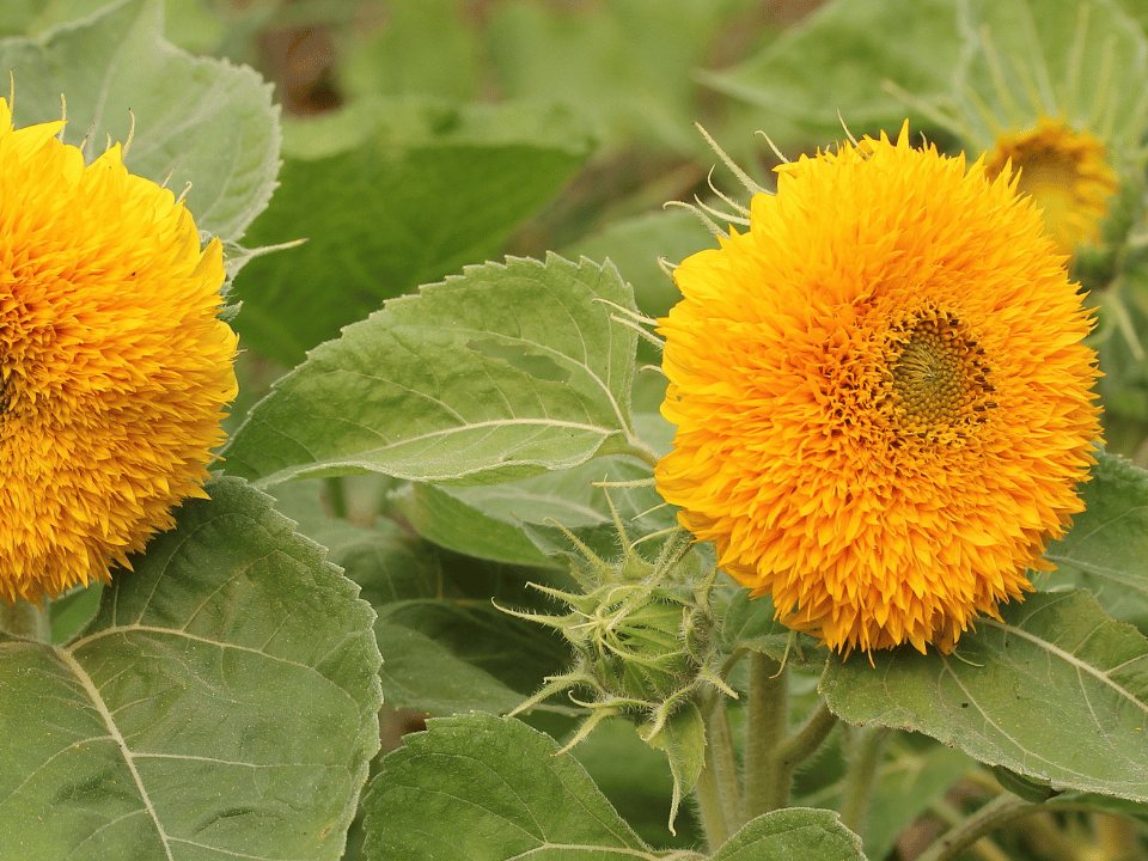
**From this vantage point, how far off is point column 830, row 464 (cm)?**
It's 38.0 cm away.

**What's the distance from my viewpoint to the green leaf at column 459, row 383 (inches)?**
I'd estimate 17.3 in.

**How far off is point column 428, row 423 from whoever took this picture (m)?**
0.440 m or so.

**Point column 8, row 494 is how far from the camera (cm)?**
39.7 cm, roughly.

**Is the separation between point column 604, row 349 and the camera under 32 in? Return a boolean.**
True

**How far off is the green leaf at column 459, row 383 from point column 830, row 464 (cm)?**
I get 9.5 cm.

